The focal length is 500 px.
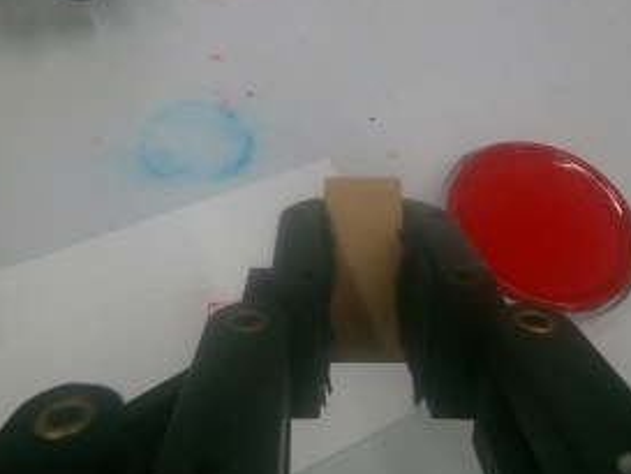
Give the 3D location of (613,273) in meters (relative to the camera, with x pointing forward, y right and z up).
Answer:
(0.185, 0.111, -0.014)

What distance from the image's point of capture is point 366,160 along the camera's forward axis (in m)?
0.220

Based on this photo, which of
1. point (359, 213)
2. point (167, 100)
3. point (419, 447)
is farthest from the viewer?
point (167, 100)

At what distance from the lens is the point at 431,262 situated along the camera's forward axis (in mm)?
84

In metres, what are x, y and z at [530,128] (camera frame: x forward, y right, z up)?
(0.236, 0.102, 0.052)

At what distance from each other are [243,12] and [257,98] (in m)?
0.061

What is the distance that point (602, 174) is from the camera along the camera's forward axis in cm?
20.5

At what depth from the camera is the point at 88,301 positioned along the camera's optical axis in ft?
0.593

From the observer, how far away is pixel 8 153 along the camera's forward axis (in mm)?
209

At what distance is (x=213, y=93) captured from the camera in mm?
232

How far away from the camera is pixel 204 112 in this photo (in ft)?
0.744

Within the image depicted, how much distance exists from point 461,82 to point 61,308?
0.205 metres

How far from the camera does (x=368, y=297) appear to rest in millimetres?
100

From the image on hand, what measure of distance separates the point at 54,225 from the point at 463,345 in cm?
17.1

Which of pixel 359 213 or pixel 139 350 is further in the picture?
pixel 139 350

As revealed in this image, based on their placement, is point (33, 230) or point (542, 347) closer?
point (542, 347)

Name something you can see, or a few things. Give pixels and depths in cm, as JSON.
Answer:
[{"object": "small wooden stamp", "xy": [364, 269], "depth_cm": 10.0}]

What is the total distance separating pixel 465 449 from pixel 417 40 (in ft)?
0.648
